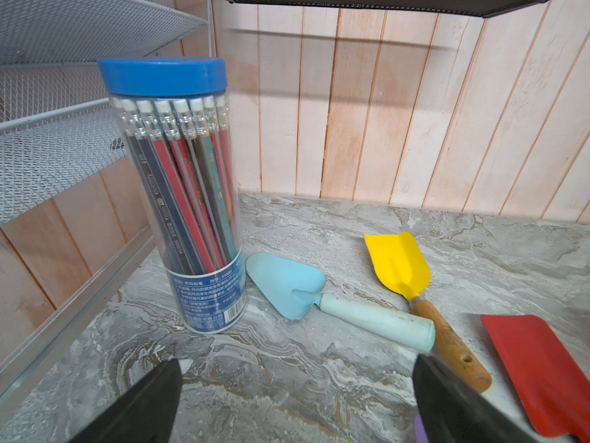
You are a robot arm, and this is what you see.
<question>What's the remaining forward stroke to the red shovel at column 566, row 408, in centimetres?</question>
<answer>5.0</answer>
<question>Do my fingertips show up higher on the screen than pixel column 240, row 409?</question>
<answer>yes</answer>
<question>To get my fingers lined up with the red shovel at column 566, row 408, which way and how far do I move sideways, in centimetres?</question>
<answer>right by 21.1</answer>
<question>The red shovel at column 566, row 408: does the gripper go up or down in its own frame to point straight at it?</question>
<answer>down</answer>
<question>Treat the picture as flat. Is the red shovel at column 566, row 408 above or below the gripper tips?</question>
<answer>below</answer>
